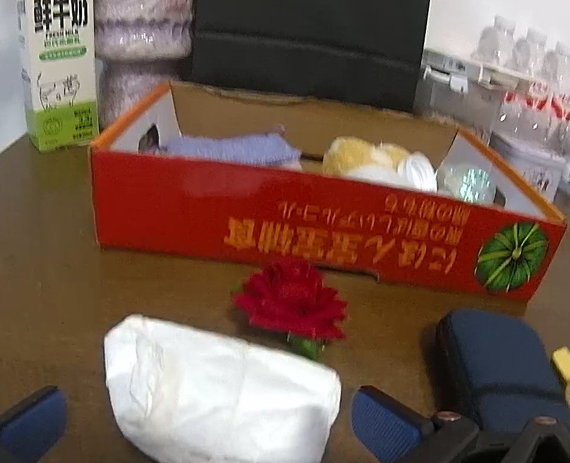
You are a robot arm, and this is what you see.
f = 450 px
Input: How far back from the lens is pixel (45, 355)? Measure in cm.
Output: 18.8 cm
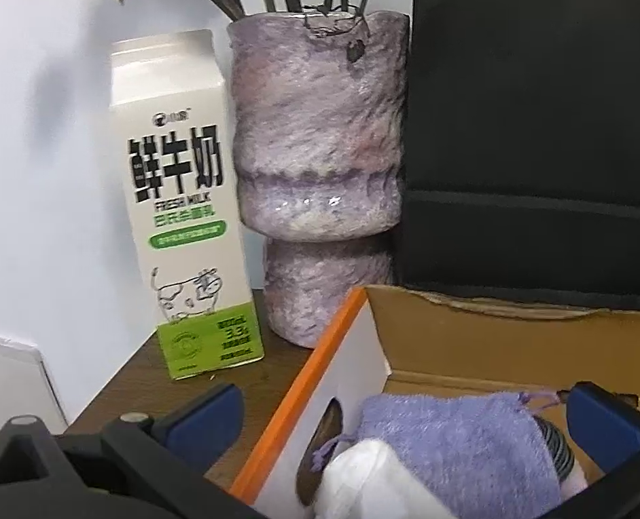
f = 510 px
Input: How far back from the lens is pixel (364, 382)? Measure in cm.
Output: 28.9 cm
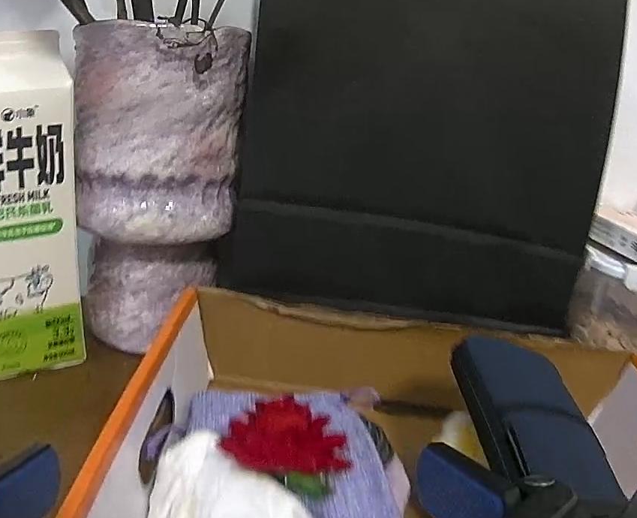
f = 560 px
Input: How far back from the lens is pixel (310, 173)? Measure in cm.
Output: 35.9 cm
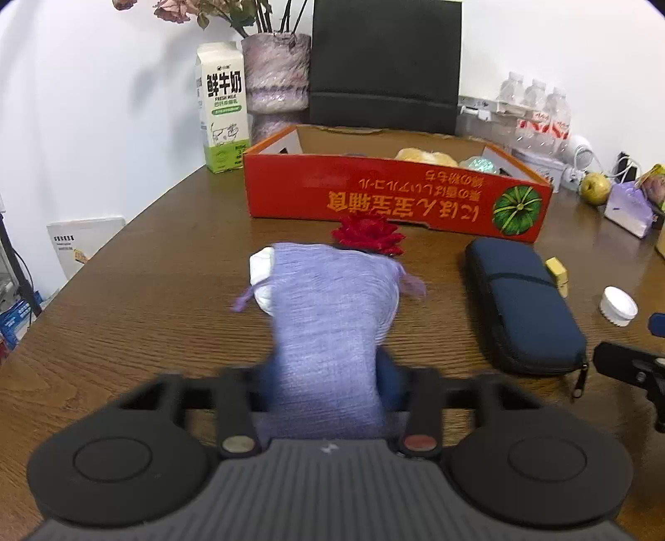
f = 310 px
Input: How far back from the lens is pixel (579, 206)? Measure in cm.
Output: 42.8 cm
